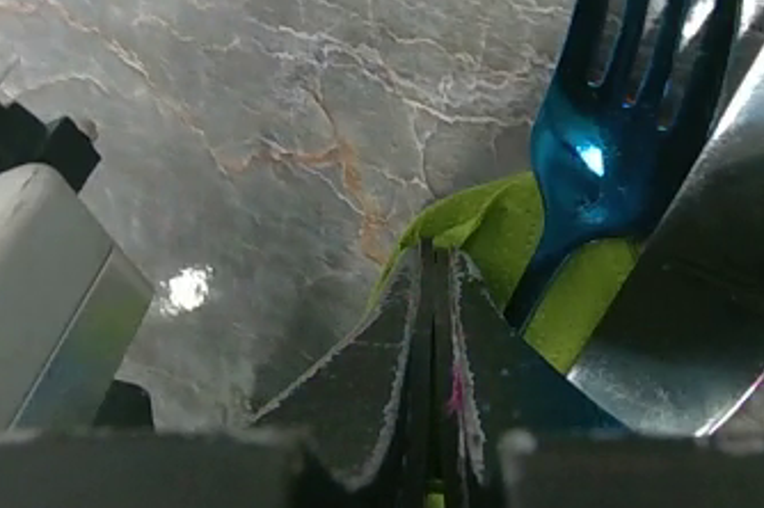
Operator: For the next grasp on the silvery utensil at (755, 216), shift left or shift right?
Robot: right
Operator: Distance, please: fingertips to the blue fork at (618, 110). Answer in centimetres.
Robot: 4.4
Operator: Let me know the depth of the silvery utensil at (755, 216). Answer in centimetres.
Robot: 11.4
